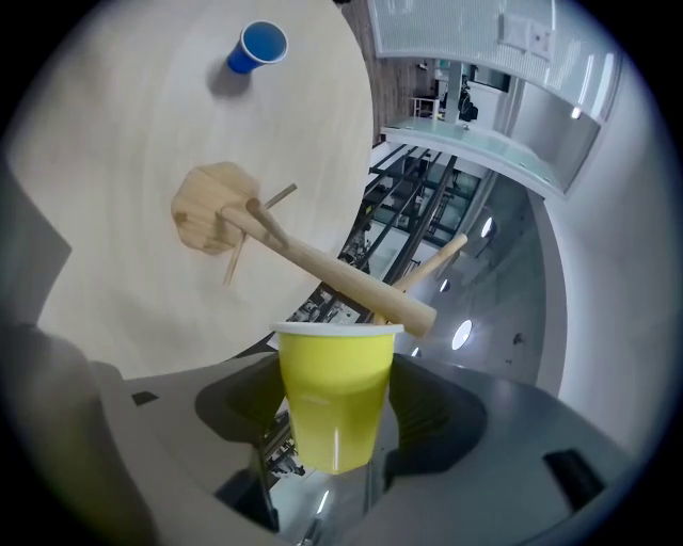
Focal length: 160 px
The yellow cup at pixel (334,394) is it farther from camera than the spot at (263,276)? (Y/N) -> N
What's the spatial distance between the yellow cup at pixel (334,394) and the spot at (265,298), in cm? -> 42.7 cm
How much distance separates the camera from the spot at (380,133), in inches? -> 64.2 in
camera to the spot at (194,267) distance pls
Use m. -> 0.243 m
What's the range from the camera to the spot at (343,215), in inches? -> 22.1 in
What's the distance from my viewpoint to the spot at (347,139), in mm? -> 386 mm
